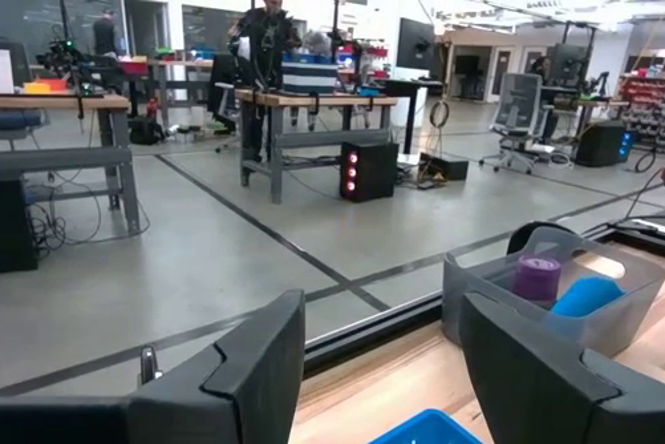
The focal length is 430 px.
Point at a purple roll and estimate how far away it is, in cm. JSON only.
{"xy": [536, 278], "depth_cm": 45.8}
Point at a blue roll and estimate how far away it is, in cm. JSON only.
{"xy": [587, 295], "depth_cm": 37.7}
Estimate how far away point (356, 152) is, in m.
3.527
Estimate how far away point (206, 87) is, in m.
5.221
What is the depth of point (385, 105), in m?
3.562
